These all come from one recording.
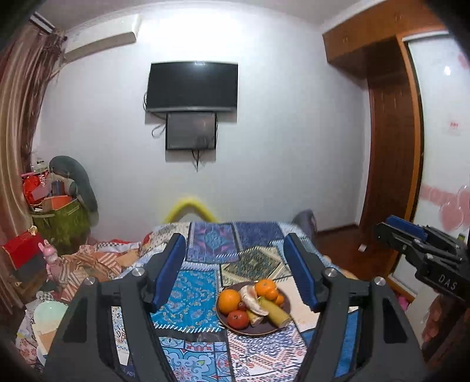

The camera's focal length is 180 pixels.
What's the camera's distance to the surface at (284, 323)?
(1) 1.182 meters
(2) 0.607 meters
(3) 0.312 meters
(3) 0.312 meters
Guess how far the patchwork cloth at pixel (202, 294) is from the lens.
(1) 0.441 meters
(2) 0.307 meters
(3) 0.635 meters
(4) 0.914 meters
(1) 0.441 meters
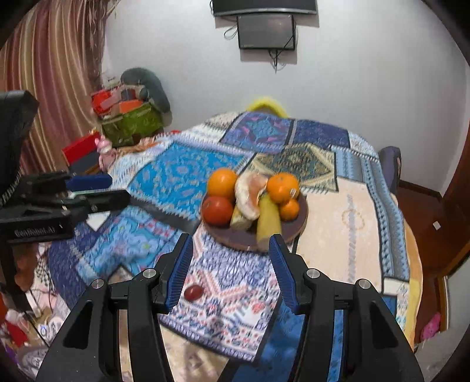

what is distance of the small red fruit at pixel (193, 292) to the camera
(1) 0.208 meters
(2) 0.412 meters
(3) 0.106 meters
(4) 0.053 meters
(1) 0.208 meters
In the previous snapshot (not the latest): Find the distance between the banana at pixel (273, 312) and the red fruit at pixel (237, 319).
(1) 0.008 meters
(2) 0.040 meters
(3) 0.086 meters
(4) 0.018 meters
(3) 0.086 meters
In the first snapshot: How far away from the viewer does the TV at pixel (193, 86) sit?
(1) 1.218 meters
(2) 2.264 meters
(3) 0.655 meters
(1) 1.218 meters
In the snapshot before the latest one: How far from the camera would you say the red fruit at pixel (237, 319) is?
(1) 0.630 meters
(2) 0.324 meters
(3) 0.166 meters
(2) 0.324 meters
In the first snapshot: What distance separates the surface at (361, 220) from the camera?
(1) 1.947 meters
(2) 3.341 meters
(1) 1.947 meters
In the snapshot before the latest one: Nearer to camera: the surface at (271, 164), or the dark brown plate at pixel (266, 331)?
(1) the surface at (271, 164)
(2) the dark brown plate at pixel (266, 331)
(2) the dark brown plate at pixel (266, 331)
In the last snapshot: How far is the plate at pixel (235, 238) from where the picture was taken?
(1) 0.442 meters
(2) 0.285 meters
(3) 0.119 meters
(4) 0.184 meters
(2) 0.285 meters
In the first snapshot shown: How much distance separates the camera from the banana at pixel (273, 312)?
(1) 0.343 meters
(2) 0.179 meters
(1) 0.343 meters
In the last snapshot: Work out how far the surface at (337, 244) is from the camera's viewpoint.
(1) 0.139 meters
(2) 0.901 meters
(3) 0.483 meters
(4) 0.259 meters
(4) 0.259 meters
